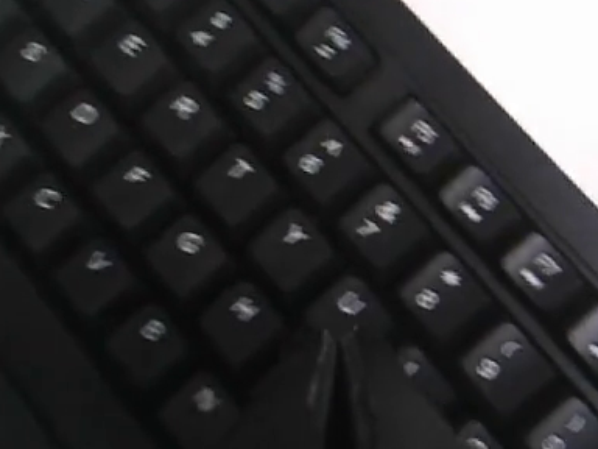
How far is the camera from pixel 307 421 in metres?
0.087

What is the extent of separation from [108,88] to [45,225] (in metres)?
0.035

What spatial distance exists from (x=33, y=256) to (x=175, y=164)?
38 mm

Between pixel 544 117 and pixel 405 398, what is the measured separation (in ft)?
0.394

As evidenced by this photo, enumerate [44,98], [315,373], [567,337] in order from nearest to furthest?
1. [315,373]
2. [567,337]
3. [44,98]

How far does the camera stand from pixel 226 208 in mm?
173

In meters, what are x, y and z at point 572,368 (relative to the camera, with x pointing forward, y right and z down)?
(0.160, 0.057, 0.030)

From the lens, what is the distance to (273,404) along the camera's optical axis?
9.1 cm

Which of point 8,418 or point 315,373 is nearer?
point 315,373

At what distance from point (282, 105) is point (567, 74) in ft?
0.244

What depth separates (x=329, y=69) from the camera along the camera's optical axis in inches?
6.85

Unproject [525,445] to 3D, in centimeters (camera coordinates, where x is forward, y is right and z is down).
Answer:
(15.8, 4.7, 4.5)

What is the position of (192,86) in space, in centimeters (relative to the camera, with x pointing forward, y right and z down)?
(17.8, -2.5, -3.2)

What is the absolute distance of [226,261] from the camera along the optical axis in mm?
172

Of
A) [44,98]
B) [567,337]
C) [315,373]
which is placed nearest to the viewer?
[315,373]

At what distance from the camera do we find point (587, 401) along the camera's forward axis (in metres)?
0.158

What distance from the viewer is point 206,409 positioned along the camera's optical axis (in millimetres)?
168

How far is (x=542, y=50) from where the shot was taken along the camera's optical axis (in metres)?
0.193

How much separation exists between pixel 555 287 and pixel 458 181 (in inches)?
1.19

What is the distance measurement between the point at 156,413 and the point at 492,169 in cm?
9.1

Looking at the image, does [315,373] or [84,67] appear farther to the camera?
[84,67]

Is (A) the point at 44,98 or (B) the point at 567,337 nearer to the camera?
(B) the point at 567,337

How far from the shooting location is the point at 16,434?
0.582 ft
